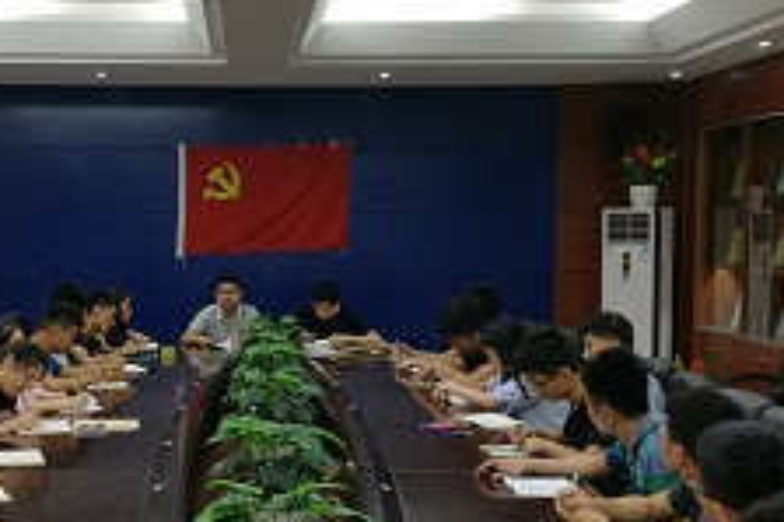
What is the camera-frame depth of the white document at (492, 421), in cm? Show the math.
Edge pixels: (455, 419), (522, 422)
True span across the view ~ 28.5 cm
Span in pixels = sqrt((522 - 455)**2 + (422 - 419)**2) = 67 px
Focal length ~ 1360 px
Distance = focal length * true span / span in pixels = 1360 * 28.5 / 67 = 578.5 cm
